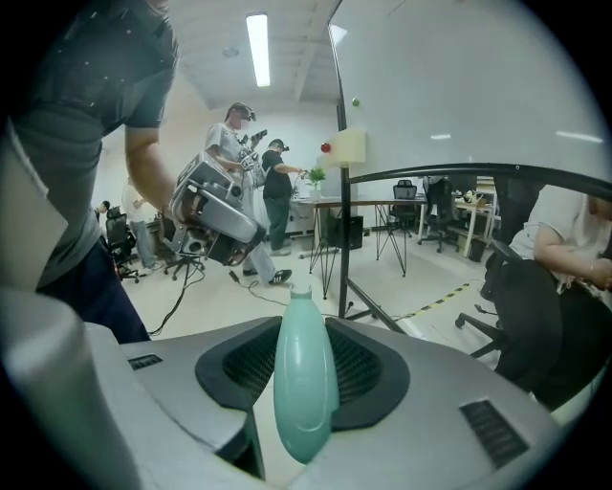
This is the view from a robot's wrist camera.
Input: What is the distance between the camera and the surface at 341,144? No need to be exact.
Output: 0.4 m from the camera.
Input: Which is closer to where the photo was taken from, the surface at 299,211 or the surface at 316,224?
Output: The surface at 316,224 is closer.
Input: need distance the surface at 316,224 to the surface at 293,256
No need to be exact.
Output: About 0.6 m apart.
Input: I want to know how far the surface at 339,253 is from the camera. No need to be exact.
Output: Approximately 2.3 m.
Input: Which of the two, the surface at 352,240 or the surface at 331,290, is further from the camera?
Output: The farther one is the surface at 352,240.
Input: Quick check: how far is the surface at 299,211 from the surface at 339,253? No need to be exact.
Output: Straight line: 1.2 m.
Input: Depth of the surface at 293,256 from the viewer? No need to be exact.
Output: Depth: 2.4 m.
